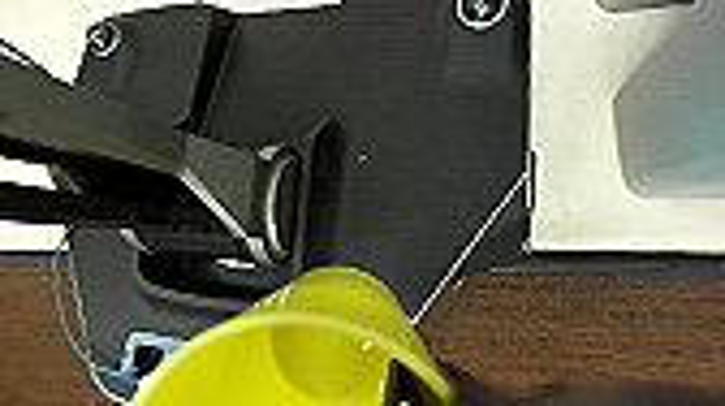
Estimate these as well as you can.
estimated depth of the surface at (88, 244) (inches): 20
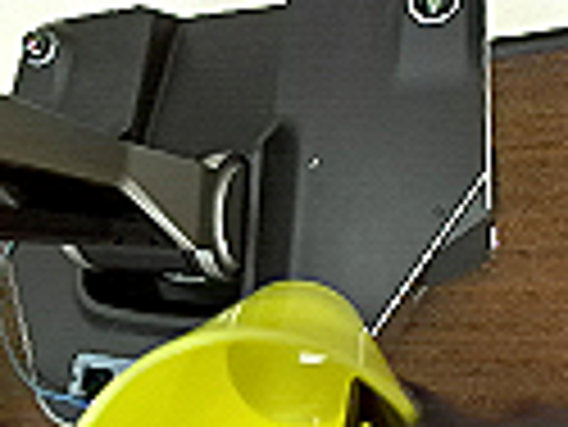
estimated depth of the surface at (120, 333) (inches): 19
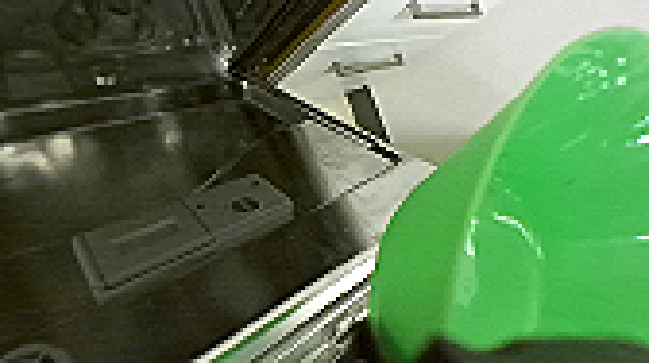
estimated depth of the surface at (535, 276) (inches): 7
